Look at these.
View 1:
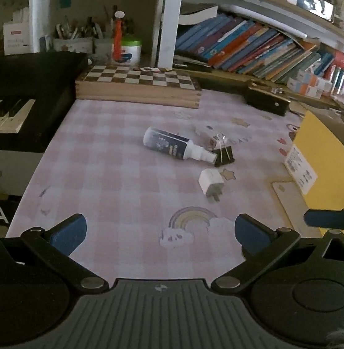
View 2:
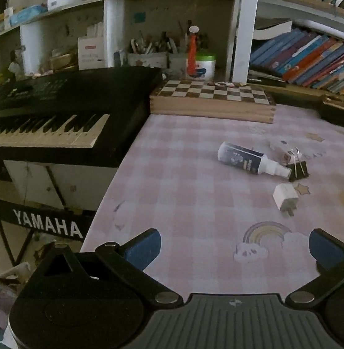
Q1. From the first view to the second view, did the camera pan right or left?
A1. left

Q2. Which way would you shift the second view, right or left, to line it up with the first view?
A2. left

